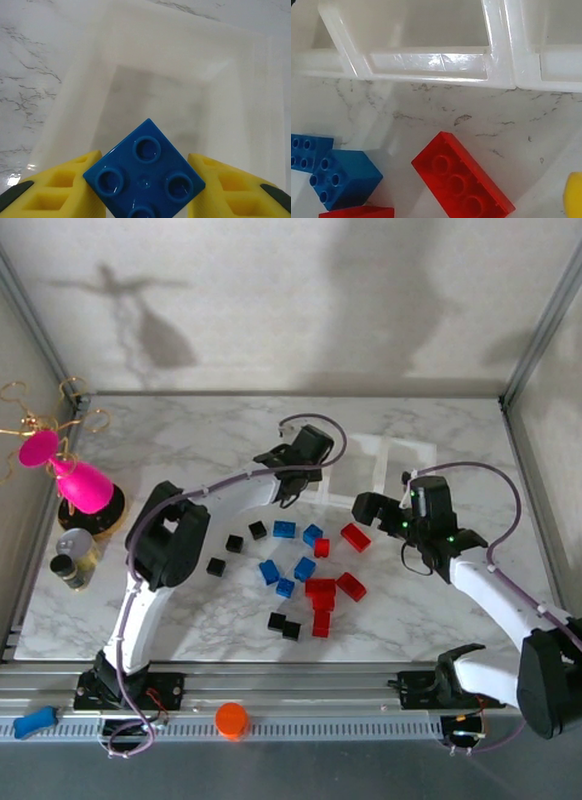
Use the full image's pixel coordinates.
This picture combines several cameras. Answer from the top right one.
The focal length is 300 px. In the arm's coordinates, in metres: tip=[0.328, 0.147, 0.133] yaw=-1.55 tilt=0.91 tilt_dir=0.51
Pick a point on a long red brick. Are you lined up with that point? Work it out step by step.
Long red brick: at (466, 190)
Spot straight below the gripper: (515, 181)
Offset right in the picture ≈ -0.026 m
Offset up in the picture ≈ -0.005 m
Picture right, in the arm's axes = (cos(yaw), sin(yaw)) = (cos(-1.55), sin(-1.55)) = (0.021, -1.000)
Picture up, in the arm's axes = (-sin(yaw), cos(yaw)) = (1.000, 0.021)
Move = offset right × picture right + offset up × picture up = -0.026 × (0.021, -1.000) + (-0.005) × (1.000, 0.021) = (-0.006, 0.026) m
Goal = tip + move = (0.328, 0.147) + (-0.006, 0.026) = (0.322, 0.173) m
Length of the move = √((-0.006)² + 0.026²) = 0.027 m
Lined up (within 0.02 m)? 0.027 ≥ 0.02, so no
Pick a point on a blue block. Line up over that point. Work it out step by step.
Blue block: at (350, 176)
Spot straight below the gripper: (515, 181)
Offset right in the picture ≈ -0.106 m
Offset up in the picture ≈ 0.003 m
Picture right, in the arm's axes = (cos(yaw), sin(yaw)) = (cos(-1.55), sin(-1.55)) = (0.021, -1.000)
Picture up, in the arm's axes = (-sin(yaw), cos(yaw)) = (1.000, 0.021)
Move = offset right × picture right + offset up × picture up = -0.106 × (0.021, -1.000) + 0.003 × (1.000, 0.021) = (0.001, 0.106) m
Goal = tip + move = (0.328, 0.147) + (0.001, 0.106) = (0.329, 0.253) m
Length of the move = √(0.001² + 0.106²) = 0.106 m
Lined up before the move (within 0.02 m)? 0.106 ≥ 0.02, so no
